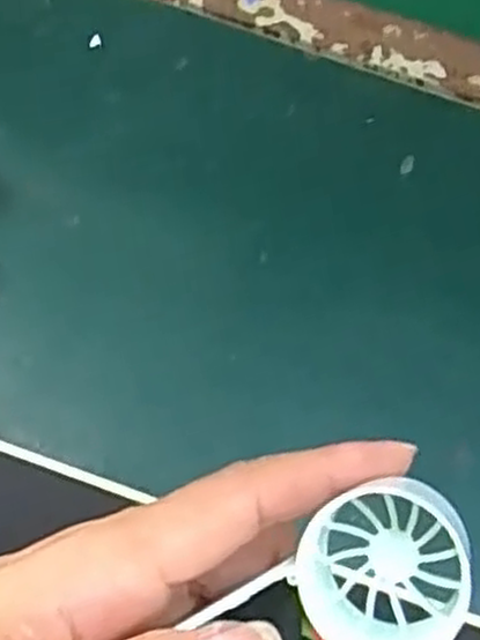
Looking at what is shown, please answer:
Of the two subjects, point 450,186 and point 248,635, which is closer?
point 248,635

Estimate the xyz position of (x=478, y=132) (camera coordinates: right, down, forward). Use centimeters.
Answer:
(12.4, -9.8, 45.0)

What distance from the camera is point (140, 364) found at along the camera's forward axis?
1.341ft

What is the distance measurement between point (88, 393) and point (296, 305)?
0.103 m

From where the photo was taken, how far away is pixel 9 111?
465mm

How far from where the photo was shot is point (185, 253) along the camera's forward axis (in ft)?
1.385

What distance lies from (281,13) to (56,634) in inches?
14.47

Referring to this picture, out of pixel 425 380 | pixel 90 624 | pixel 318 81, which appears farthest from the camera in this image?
pixel 318 81

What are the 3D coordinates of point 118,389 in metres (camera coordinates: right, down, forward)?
(-0.055, 0.031, 0.405)

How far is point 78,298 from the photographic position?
0.417 meters

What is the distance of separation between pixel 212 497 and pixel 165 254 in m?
0.215

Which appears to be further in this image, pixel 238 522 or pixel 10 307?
pixel 10 307

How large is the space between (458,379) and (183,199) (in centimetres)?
15.6

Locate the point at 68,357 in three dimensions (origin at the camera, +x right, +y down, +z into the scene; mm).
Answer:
(-78, 16, 407)

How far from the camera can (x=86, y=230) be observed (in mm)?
427

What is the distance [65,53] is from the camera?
0.476 meters

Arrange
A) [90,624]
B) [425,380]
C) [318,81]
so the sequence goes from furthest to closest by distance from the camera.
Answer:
[318,81], [425,380], [90,624]

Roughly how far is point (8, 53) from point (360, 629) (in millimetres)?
369

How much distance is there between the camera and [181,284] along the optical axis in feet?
1.372

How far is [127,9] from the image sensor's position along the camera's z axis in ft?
1.601

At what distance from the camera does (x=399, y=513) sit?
233mm

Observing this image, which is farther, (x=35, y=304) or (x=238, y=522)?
(x=35, y=304)

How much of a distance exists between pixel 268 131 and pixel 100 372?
0.495ft
